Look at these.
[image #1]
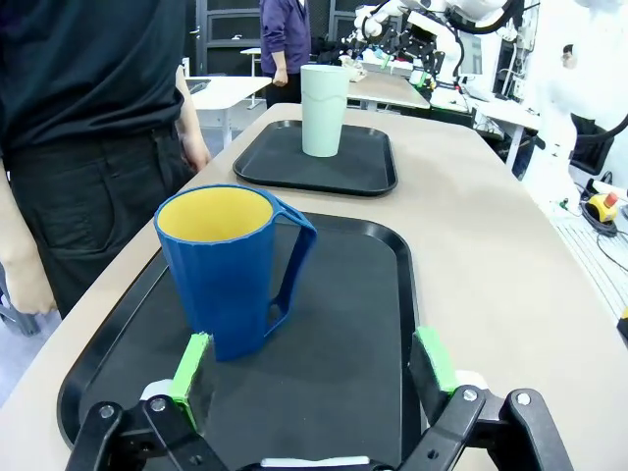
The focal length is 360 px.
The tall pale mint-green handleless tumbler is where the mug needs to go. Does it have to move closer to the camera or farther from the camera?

farther

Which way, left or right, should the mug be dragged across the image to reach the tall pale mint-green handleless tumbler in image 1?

right

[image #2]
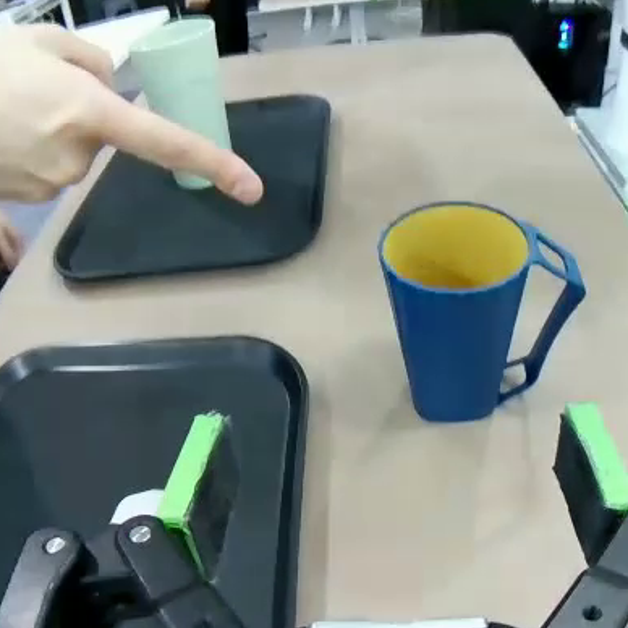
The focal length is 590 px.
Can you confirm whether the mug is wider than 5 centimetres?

yes

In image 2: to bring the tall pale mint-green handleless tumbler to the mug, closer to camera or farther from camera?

closer

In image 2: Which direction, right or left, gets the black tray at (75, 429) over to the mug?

right

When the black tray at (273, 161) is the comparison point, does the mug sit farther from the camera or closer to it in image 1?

closer

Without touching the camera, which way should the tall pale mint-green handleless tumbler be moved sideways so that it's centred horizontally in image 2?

right

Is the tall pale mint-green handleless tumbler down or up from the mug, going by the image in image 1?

up

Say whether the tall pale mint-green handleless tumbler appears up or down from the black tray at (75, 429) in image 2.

up

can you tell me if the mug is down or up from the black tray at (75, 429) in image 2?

up

